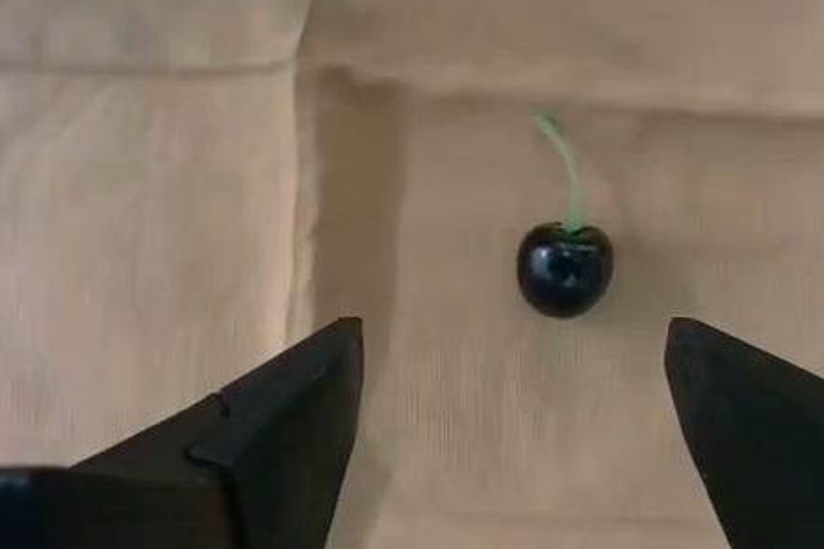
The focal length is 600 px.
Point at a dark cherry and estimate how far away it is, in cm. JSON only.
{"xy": [566, 258], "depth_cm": 14.9}
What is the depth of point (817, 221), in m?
0.162
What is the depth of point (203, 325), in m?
0.160
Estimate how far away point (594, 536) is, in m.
0.161
